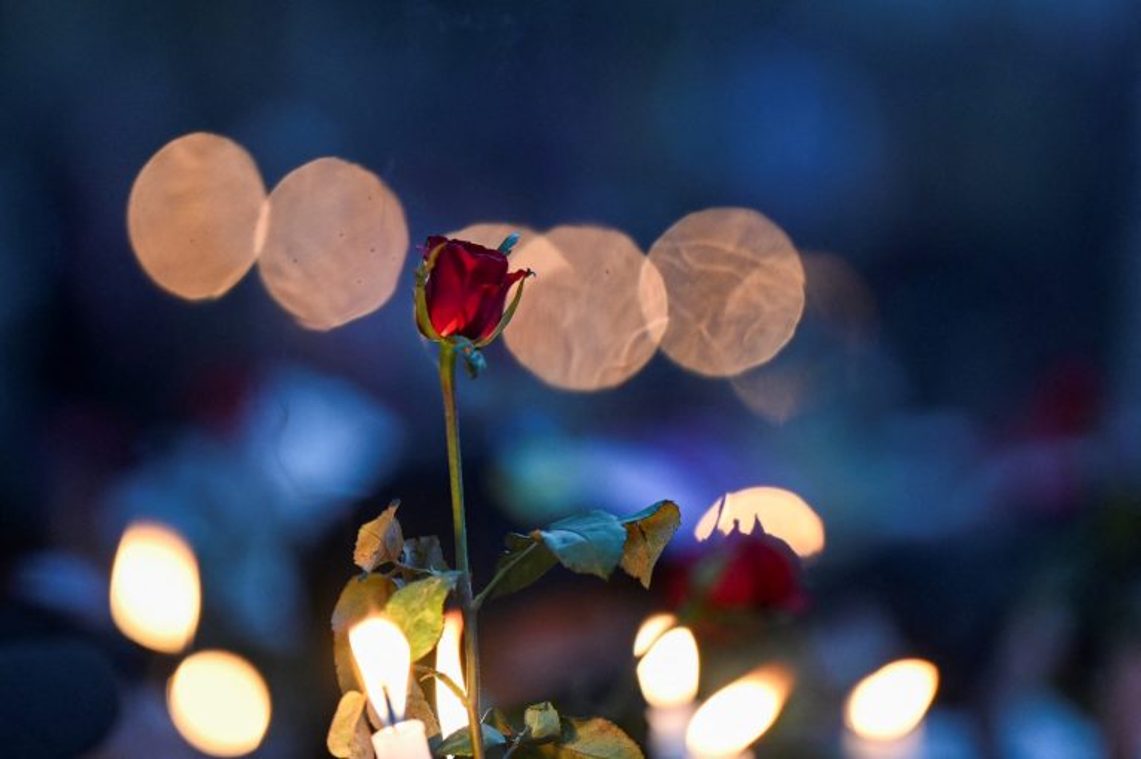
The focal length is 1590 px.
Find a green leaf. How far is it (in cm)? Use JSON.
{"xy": [562, 547], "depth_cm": 51.6}
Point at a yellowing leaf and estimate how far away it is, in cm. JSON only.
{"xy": [648, 538], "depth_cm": 55.3}
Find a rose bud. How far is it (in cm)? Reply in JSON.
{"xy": [743, 577], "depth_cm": 66.9}
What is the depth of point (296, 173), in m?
0.64
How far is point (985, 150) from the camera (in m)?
0.66
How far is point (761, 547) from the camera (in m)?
0.67
